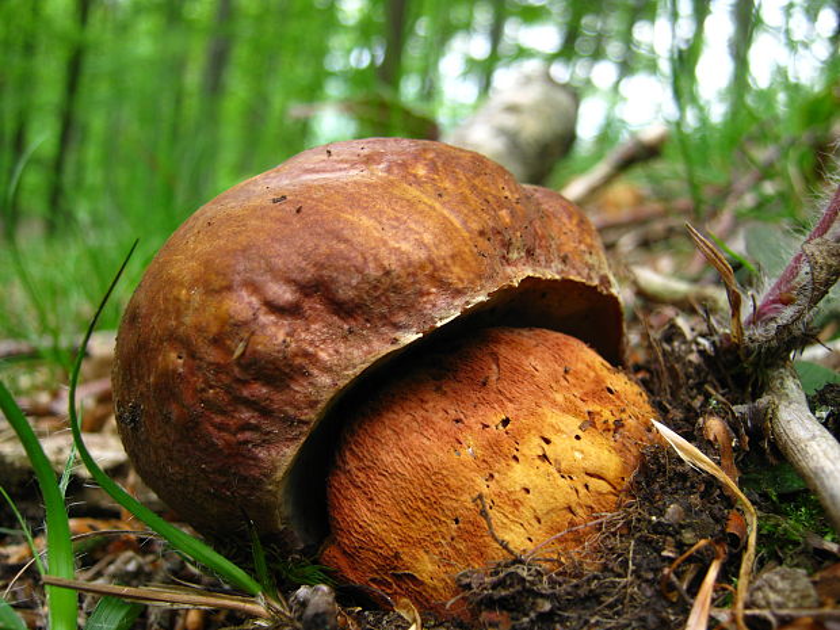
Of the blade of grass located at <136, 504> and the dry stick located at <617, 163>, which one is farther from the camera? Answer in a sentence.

That's the dry stick.

